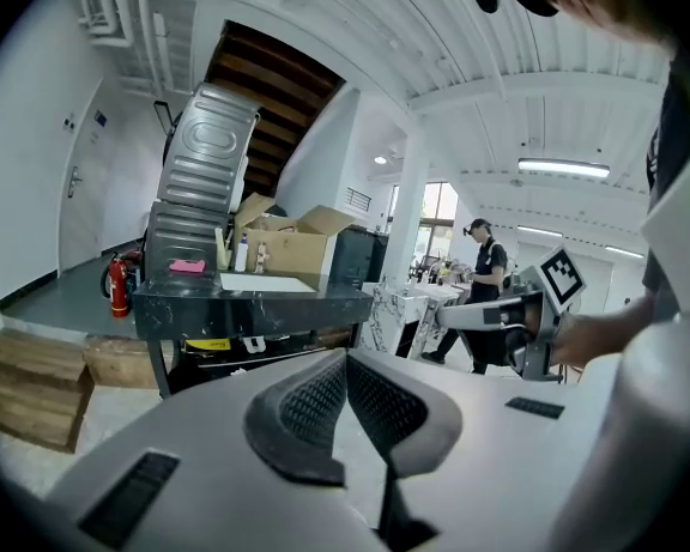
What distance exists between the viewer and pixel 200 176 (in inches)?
32.59

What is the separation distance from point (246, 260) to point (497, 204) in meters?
5.105

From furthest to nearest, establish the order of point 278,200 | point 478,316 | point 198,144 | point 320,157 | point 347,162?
point 278,200
point 320,157
point 347,162
point 198,144
point 478,316

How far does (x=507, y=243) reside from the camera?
12.172ft

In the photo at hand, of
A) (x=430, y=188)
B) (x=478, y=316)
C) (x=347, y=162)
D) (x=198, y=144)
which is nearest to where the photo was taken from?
(x=478, y=316)

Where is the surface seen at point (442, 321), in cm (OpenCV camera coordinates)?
(12.1, 5.8, 20.9)

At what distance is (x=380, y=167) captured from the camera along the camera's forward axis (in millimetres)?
4281

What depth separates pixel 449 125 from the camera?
5.382ft

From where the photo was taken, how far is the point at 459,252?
524.8 cm

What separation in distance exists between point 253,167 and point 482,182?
3.679 m

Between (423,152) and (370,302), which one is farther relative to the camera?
(423,152)

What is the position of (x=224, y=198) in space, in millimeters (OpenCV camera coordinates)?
(-779, -494, 971)

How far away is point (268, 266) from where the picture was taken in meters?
1.056

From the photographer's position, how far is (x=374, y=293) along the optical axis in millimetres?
1525

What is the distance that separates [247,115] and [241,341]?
4.919 feet

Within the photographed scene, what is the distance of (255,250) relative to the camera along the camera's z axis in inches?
38.32

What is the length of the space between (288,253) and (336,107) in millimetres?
1841

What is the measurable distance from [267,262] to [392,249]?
4.604 feet

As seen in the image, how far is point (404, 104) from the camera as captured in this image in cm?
136.0

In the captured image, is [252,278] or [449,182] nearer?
[252,278]

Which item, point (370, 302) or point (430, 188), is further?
point (430, 188)

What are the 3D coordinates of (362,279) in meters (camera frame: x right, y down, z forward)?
(0.195, 0.041, 2.025)

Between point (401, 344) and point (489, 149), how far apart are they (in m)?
2.747
